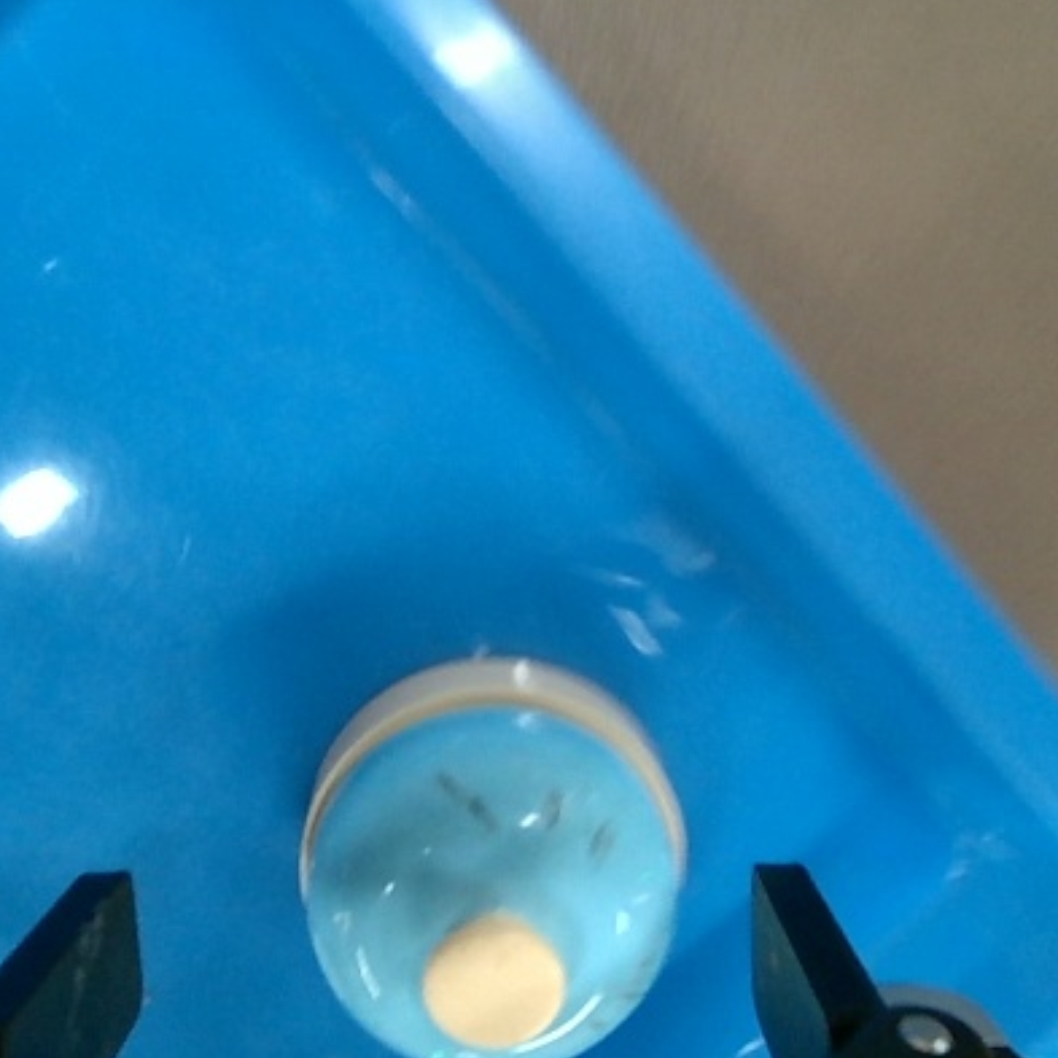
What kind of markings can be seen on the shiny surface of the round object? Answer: It has a few small, dark, smudgy streaks.
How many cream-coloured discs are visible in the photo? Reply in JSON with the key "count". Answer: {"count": 1}
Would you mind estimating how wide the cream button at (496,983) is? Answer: 2.0 cm
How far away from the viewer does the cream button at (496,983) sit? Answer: 15.2 cm
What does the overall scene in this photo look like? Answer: A glossy, bright-blue tray with a raised edge lies on a brownish surface. A round, shiny light-blue object with a cream disc on it sits in the tray, between the dark gripper fingers at the lower edges of the photo.
